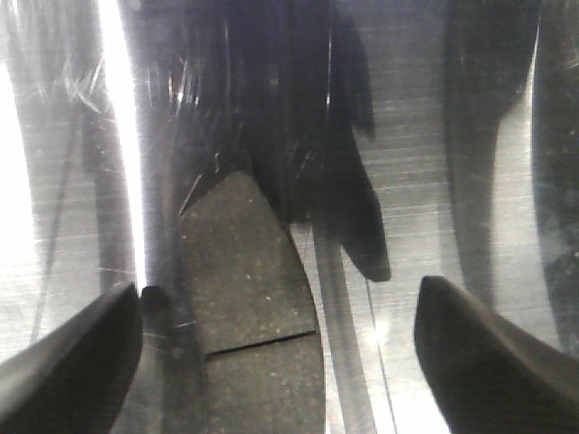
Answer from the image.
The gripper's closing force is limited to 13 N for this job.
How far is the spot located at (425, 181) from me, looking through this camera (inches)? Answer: 5.9 in
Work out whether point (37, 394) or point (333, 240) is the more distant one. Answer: point (333, 240)
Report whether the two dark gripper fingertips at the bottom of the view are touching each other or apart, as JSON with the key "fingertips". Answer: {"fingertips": "apart"}
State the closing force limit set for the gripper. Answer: 13 N
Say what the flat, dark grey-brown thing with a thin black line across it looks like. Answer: It looks like a long, flat strip or bar with an angled end, but exactly what it is isn't clear.
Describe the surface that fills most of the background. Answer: It is a shiny, silvery-grey surface with bright glare and dark reflections.
